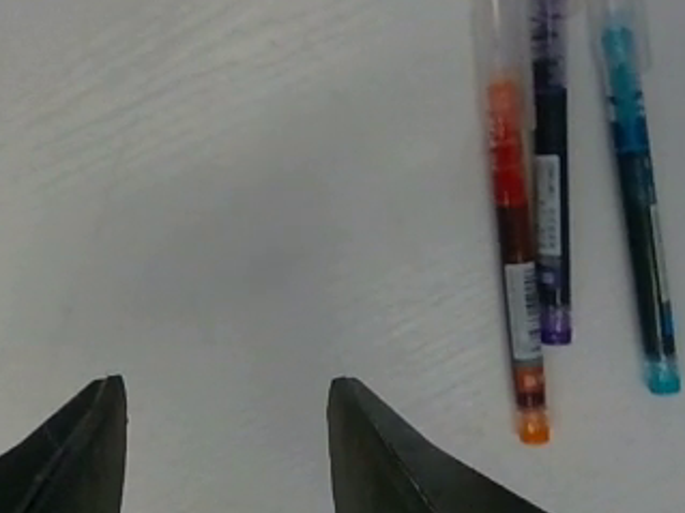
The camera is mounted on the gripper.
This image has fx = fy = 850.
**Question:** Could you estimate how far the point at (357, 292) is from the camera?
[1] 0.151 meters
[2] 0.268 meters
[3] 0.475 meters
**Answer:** [2] 0.268 meters

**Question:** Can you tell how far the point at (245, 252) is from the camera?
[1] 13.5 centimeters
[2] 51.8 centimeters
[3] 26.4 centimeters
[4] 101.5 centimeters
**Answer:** [3] 26.4 centimeters

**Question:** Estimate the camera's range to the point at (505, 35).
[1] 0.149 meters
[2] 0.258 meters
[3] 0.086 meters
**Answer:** [2] 0.258 meters

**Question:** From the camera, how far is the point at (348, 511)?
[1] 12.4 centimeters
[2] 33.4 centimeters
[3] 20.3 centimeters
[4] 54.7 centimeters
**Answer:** [1] 12.4 centimeters

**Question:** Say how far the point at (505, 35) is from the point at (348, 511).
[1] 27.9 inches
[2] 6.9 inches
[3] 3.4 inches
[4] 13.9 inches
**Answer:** [2] 6.9 inches

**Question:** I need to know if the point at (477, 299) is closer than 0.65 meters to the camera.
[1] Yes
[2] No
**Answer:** [1] Yes

